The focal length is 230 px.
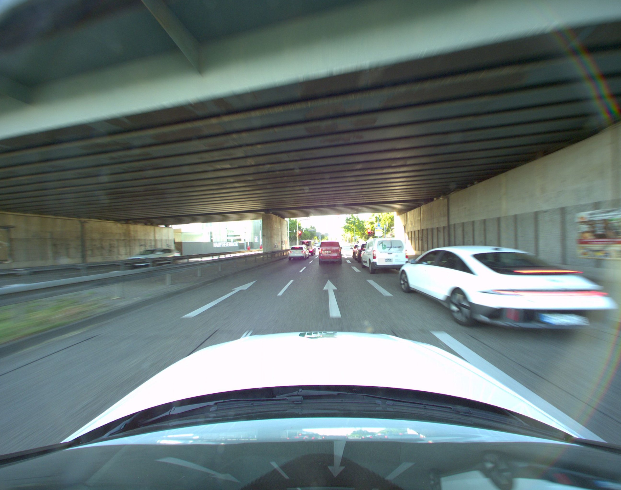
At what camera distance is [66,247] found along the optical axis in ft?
75.1

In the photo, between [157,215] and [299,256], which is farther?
[157,215]

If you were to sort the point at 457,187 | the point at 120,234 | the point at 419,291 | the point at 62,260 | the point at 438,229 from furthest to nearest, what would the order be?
1. the point at 120,234
2. the point at 62,260
3. the point at 438,229
4. the point at 457,187
5. the point at 419,291

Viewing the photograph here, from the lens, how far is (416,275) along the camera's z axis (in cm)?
637

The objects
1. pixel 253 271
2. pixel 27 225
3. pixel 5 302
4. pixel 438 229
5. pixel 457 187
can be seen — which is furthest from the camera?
pixel 27 225

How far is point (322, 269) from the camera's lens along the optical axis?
14.5m

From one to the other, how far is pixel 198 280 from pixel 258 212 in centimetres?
1774

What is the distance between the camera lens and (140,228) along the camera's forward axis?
104ft

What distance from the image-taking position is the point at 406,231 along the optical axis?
26331 mm

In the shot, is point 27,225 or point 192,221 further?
point 192,221

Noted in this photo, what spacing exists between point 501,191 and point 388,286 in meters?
8.13

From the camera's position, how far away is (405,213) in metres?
26.6

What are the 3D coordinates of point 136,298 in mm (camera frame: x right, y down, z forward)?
(-4852, 1471, 6336)

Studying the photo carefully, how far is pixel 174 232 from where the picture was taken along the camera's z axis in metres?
41.5

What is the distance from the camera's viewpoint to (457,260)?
493 centimetres

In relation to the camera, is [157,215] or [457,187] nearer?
[457,187]

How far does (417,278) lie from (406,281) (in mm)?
774

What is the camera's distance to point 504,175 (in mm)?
11130

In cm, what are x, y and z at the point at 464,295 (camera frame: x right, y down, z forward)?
(275, 94, 426)

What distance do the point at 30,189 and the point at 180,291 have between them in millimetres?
13502

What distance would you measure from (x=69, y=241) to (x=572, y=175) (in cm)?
3677

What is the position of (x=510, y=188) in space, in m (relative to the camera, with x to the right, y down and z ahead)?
(8.99, -2.50, 10.67)

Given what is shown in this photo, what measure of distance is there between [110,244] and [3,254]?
29.1 feet
